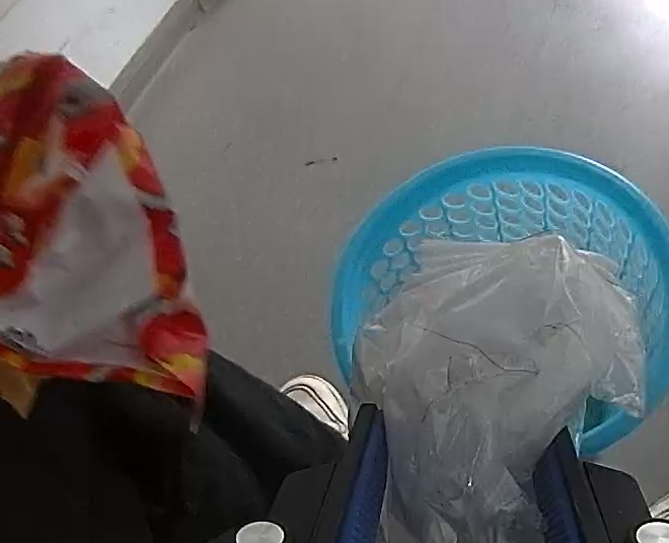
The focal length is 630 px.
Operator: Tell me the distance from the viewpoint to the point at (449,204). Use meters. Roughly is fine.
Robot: About 0.53 m from the camera.
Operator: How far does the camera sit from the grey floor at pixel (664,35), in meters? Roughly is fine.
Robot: Roughly 0.83 m.
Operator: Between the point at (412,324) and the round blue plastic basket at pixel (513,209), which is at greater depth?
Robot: The round blue plastic basket at pixel (513,209).
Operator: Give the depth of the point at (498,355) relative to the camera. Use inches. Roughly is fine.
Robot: I'd estimate 4 in.
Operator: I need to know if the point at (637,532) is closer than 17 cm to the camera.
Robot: yes
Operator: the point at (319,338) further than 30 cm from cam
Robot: yes
